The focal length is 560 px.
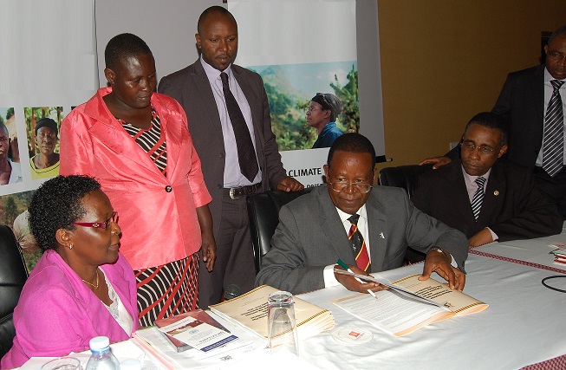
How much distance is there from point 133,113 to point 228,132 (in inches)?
31.1

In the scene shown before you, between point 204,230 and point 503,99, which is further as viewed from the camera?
point 503,99

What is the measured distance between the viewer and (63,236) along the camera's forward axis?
1.82 metres

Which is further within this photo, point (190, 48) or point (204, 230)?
point (190, 48)

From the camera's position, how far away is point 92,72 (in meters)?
3.31

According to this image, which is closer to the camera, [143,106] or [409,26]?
[143,106]

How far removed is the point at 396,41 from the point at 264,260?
12.6 feet

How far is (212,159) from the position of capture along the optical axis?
3.11 m

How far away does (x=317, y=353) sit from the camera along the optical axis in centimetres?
164

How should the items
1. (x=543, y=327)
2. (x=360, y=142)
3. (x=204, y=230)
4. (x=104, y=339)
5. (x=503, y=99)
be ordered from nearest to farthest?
(x=104, y=339) < (x=543, y=327) < (x=360, y=142) < (x=204, y=230) < (x=503, y=99)

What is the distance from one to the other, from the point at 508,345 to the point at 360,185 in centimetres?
86

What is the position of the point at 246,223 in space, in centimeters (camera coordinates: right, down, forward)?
(-21, 23, 326)

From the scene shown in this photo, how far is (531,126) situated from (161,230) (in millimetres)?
2526

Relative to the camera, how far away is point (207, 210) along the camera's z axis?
112 inches

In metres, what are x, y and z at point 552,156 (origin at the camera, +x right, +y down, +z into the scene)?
(1.71, -0.18, 3.58)

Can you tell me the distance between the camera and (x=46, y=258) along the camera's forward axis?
1.83 metres

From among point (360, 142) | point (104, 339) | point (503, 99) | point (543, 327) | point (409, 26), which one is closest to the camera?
point (104, 339)

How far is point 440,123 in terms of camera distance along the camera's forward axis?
19.5 feet

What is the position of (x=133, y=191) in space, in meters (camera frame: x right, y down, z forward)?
(-0.64, 0.03, 2.40)

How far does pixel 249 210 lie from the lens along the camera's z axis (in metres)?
2.54

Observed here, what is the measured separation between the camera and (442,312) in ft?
6.08

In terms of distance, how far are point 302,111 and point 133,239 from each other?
2201 mm

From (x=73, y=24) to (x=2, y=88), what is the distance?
610 mm
